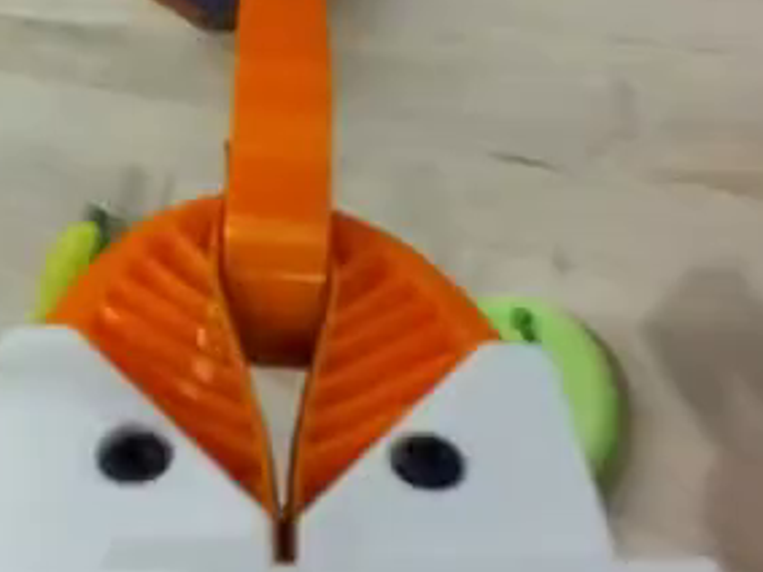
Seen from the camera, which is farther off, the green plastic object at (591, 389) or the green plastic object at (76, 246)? the green plastic object at (76, 246)
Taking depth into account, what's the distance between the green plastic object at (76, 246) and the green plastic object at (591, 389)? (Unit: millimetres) approximately 293 millimeters
